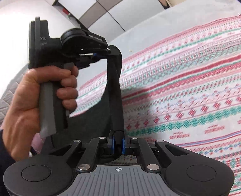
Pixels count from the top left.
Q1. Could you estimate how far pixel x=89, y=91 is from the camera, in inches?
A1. approximately 28.8 inches

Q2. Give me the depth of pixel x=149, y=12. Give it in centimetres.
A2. approximately 155.3 centimetres

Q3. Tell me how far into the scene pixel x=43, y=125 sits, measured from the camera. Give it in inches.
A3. approximately 5.4 inches

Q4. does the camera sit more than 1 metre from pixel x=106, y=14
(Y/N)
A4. Y

